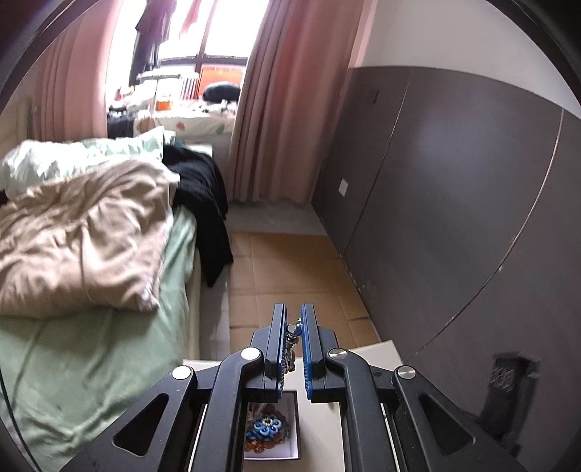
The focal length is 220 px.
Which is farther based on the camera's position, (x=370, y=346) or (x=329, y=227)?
(x=329, y=227)

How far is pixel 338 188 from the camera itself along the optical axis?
142.3 centimetres

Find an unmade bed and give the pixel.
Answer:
(91, 254)

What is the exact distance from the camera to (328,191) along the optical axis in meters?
1.558

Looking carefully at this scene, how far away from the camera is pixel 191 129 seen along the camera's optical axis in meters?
1.277

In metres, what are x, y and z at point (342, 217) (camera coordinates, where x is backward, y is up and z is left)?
(-1.373, 0.221, -0.319)

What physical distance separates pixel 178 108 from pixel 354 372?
212.5 centimetres

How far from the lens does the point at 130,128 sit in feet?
3.589

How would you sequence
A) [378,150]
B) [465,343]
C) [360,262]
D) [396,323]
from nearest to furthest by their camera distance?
[465,343]
[396,323]
[378,150]
[360,262]

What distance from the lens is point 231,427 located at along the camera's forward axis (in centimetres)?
4.2

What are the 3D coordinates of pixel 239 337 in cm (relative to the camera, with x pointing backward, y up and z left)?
(-85.5, -35.0, 21.9)

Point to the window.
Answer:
[203, 55]

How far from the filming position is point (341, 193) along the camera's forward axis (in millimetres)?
1389

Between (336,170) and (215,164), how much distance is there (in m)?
0.808

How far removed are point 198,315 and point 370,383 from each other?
780 mm

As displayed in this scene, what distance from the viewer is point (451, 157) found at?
59.9 cm

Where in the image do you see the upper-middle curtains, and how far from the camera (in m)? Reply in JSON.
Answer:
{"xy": [291, 102], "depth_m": 1.209}

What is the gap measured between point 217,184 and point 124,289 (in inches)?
32.62

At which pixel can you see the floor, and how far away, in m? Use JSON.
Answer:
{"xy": [283, 276], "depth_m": 1.179}

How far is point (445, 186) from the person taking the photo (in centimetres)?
64.1

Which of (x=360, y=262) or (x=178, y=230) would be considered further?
(x=360, y=262)
